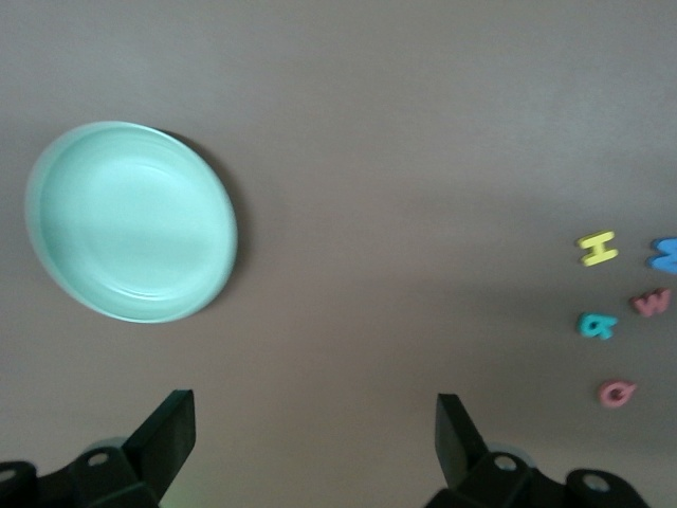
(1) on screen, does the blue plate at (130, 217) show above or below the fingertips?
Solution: Above
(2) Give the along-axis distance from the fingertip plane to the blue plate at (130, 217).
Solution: 262 millimetres
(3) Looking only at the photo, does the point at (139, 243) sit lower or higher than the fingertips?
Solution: Higher
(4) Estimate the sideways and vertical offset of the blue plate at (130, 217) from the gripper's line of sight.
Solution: Left: 207 millimetres / up: 82 millimetres
